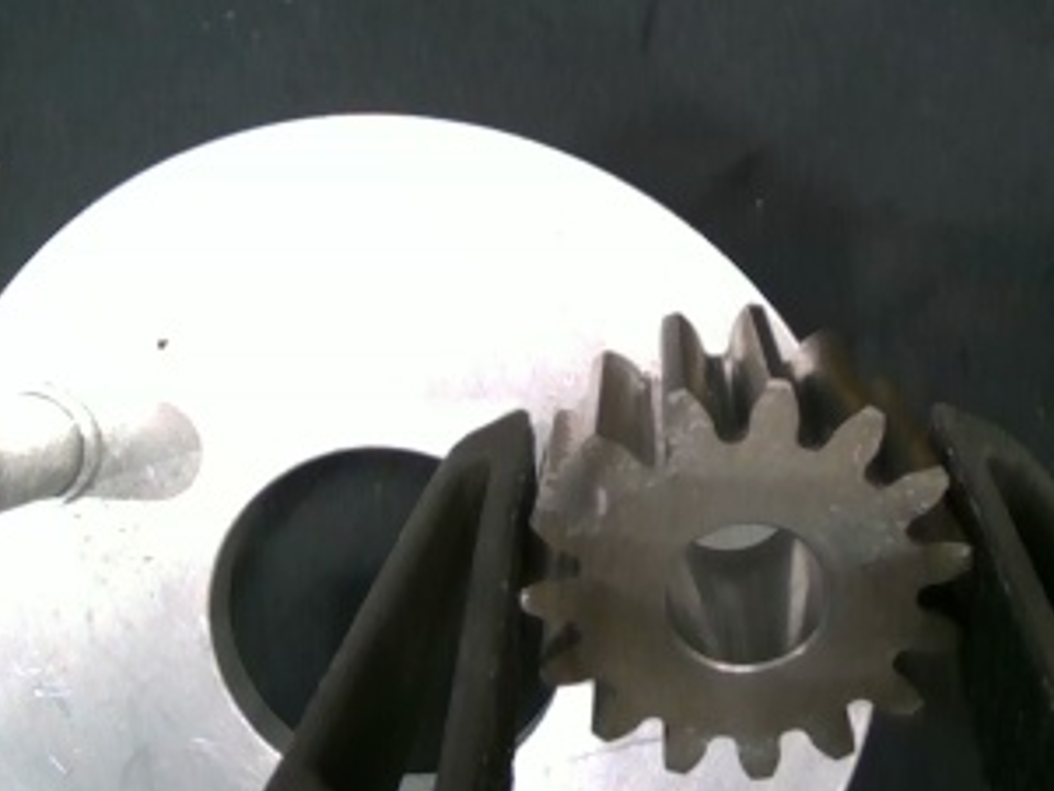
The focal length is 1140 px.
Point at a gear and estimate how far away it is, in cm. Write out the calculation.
Pixel: (695, 470)
Endpoints: (538, 512), (950, 577)
Size in the image = √((950 - 538)² + (577 - 512)²) = 417 px
Physical size ≈ 3.7 cm
Distance from the camera = focal length · physical size / size in the image = 1140 · 3.7 / 417 = 10.1 cm
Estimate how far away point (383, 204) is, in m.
0.151
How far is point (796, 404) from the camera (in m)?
0.096
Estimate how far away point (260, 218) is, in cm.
15.2
